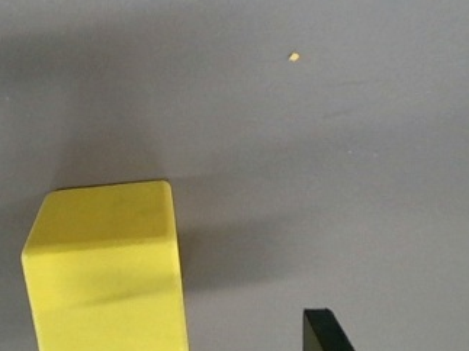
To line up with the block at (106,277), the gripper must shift left.
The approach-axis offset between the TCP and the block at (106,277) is 0.02 metres.
